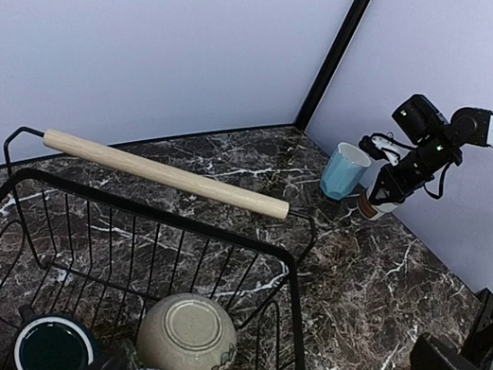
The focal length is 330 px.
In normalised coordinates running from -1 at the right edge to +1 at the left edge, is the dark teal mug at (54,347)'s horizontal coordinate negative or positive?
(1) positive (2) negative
1
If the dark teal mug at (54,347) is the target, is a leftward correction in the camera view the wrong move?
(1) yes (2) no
2
